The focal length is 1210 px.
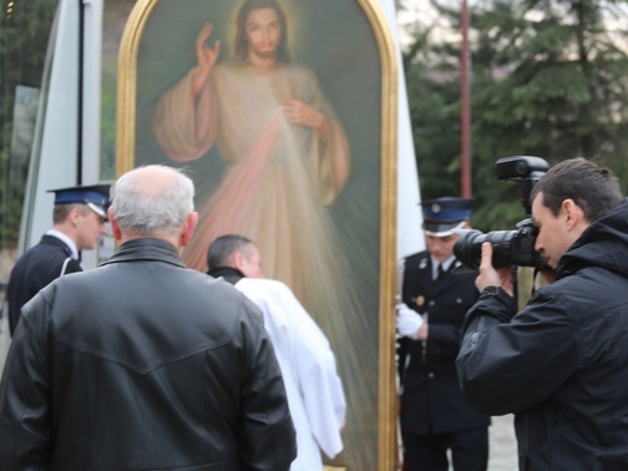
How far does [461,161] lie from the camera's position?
1988cm

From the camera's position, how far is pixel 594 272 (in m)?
3.18

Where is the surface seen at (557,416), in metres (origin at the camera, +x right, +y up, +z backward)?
(0.64, -0.47, -3.16)

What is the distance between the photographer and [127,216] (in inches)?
129

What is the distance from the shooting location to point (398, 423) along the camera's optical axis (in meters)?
6.16

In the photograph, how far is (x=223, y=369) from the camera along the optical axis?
3155 millimetres

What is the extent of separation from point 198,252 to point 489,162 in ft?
44.1

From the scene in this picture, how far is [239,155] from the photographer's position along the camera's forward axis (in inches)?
236

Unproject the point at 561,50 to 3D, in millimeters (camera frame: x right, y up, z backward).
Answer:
(3625, 2713, -17590)

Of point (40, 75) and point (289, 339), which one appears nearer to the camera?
point (289, 339)

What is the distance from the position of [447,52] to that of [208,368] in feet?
69.7

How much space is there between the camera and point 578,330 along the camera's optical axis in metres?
3.08

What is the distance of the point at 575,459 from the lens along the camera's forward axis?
3088mm

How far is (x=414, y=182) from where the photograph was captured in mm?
6840

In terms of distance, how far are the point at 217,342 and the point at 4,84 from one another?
114 inches

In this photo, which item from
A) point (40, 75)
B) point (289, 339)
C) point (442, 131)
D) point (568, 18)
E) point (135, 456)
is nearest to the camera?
point (135, 456)

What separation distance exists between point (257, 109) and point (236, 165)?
0.30m

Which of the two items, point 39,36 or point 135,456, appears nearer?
point 135,456

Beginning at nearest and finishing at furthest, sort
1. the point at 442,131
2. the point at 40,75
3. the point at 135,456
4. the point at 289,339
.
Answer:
the point at 135,456
the point at 289,339
the point at 40,75
the point at 442,131

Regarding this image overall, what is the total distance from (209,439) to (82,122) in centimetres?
305

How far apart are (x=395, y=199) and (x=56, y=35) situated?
5.95ft

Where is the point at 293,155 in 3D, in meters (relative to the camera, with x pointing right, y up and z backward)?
(-0.10, 0.40, -6.00)

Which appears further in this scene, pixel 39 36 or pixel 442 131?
pixel 442 131
